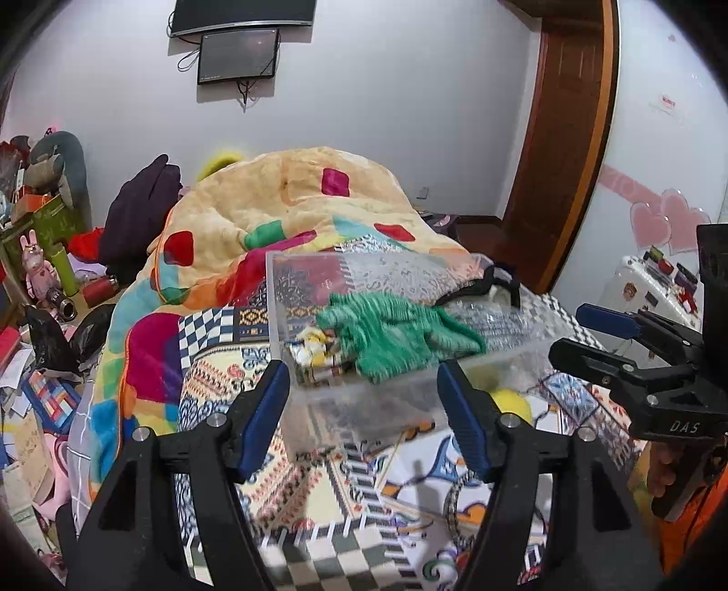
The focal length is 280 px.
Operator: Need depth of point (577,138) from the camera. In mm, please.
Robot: 1313 millimetres
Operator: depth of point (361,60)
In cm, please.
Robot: 115 centimetres
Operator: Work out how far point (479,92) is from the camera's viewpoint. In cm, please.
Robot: 148 centimetres
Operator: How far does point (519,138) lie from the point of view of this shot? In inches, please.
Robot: 71 inches
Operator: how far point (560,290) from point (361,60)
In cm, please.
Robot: 166 centimetres
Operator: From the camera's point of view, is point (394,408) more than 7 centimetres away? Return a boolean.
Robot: True
